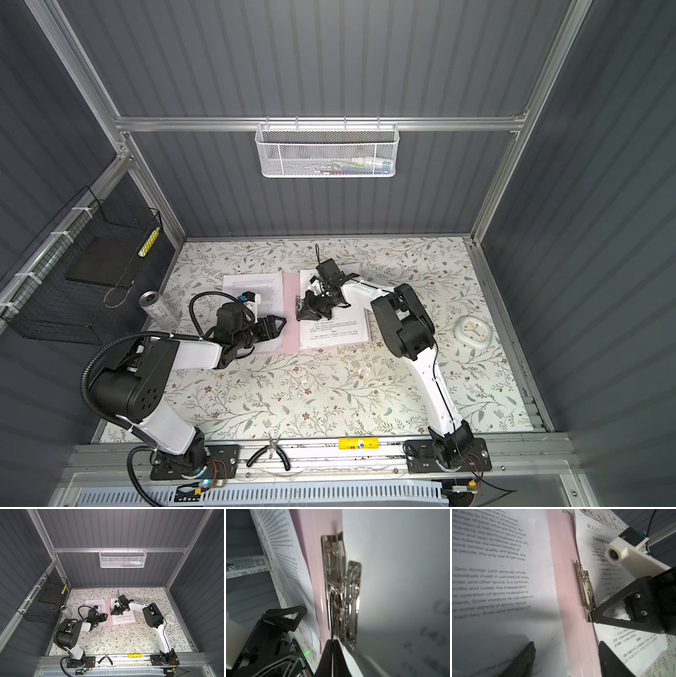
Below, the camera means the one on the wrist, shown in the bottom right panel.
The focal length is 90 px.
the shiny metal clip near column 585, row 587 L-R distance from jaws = Right 3.4cm
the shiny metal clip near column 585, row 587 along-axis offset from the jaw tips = 8.0cm
